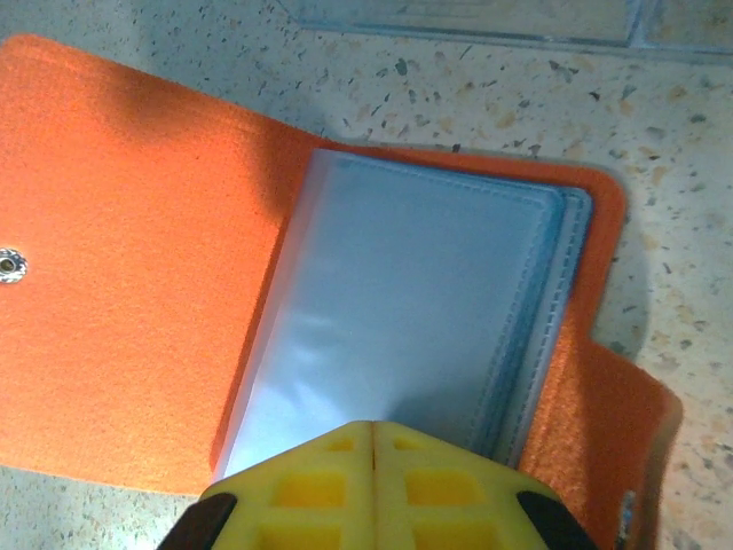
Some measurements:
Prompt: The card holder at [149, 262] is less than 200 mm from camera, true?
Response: yes

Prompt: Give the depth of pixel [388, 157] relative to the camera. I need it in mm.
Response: Around 111 mm.

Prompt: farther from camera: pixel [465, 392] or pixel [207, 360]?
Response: Pixel [207, 360] is further away.

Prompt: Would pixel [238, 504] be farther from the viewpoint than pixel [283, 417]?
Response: no

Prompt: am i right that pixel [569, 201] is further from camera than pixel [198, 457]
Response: no

